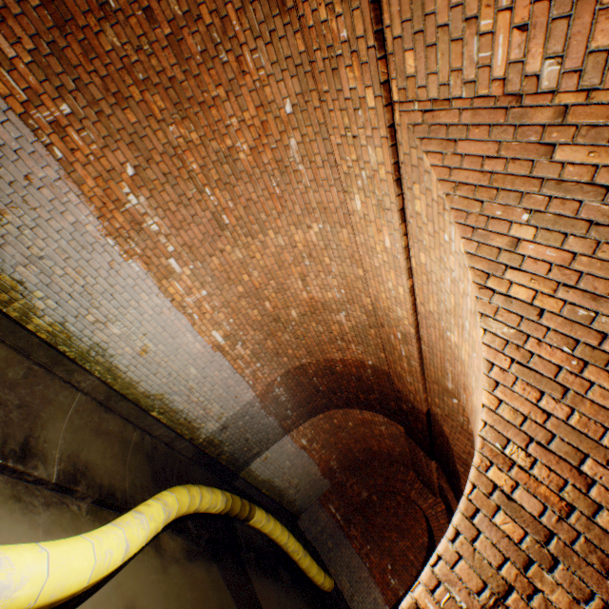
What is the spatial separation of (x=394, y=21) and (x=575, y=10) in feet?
3.56

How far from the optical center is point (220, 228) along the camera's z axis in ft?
15.2

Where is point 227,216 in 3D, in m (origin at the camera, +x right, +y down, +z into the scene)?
(-1.14, -1.31, 4.54)

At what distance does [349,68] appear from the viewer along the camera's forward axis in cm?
246

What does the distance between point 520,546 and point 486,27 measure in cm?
294

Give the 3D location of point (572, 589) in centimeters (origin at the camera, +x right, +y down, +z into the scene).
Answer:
(137, 146, 156)

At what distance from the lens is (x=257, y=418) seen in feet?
24.2

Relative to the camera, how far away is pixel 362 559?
1016 centimetres

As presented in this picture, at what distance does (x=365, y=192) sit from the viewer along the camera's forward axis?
3262mm

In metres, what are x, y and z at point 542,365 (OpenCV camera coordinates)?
(1.50, 0.39, 1.92)

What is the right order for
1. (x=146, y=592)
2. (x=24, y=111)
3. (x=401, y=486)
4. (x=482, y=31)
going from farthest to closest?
1. (x=401, y=486)
2. (x=146, y=592)
3. (x=24, y=111)
4. (x=482, y=31)

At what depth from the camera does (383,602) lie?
928cm

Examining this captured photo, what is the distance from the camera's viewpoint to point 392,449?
10.1 meters

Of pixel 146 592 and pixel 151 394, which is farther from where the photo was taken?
pixel 151 394

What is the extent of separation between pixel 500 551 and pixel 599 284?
163cm

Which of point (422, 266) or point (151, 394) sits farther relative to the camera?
point (151, 394)

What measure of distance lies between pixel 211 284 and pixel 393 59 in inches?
155

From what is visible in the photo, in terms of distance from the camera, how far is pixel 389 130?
2566mm

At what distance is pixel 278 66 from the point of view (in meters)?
3.08

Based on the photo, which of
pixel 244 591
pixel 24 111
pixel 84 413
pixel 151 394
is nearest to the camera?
pixel 24 111

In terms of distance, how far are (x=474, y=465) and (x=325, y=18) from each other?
3.43 metres

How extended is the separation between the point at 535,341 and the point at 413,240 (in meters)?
1.63

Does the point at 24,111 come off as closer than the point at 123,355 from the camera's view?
Yes
